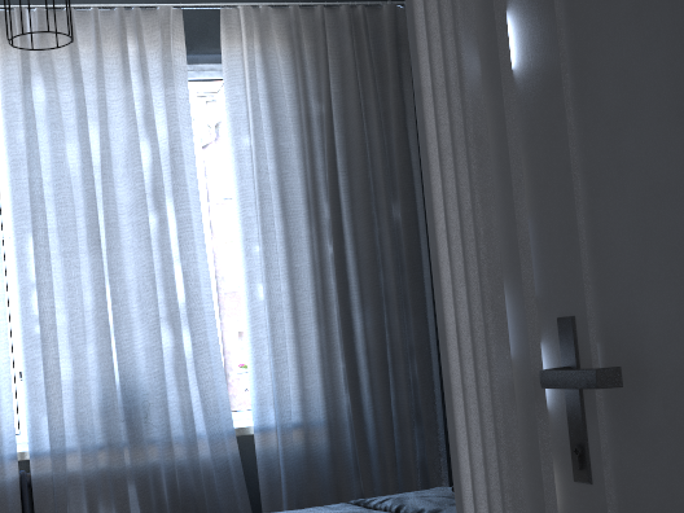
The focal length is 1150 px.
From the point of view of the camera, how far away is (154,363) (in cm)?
501

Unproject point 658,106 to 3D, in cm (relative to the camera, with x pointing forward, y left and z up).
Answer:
(129, -34, 16)

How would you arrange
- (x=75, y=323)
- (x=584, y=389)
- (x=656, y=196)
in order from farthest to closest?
(x=75, y=323) > (x=584, y=389) > (x=656, y=196)

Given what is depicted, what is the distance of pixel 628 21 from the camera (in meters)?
1.33

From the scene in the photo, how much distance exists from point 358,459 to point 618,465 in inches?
157

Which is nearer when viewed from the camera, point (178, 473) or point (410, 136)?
point (178, 473)

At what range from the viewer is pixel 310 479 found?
523 centimetres

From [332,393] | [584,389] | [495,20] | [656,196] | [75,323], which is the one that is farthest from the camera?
[332,393]

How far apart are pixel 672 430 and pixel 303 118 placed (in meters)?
4.22

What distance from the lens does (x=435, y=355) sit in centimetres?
554

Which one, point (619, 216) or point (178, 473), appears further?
point (178, 473)

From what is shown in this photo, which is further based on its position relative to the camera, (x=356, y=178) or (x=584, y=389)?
(x=356, y=178)

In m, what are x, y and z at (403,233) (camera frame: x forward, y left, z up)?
(5.49, -0.29, 0.11)

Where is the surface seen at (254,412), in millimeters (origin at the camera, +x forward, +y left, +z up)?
(5206, 399, -713)

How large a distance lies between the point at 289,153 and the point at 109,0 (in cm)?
112

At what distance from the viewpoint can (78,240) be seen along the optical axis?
5007mm

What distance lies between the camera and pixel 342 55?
5523mm

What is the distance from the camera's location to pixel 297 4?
5.46 metres

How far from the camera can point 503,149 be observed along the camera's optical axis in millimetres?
1567

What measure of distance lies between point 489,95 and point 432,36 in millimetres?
117

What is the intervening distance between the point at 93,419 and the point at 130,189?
1031 mm

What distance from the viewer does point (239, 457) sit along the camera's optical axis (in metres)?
5.13

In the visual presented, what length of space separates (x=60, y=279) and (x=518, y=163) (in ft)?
12.2
